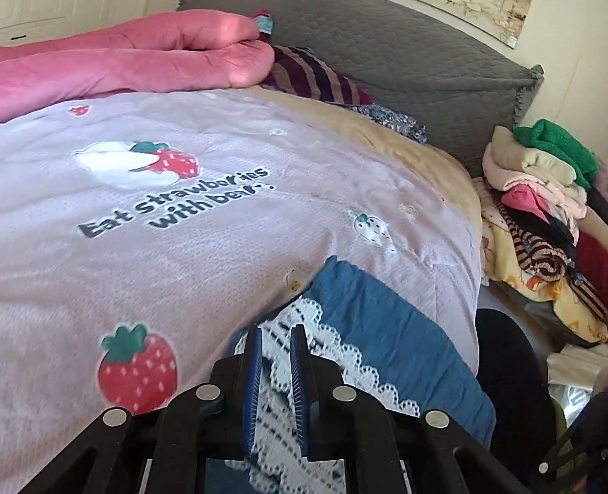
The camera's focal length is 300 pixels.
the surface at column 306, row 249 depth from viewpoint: 31 centimetres
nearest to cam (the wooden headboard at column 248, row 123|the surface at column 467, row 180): can't see any wooden headboard
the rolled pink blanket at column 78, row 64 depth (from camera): 39 centimetres
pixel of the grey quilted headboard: column 372, row 44
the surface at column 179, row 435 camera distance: 6 centimetres
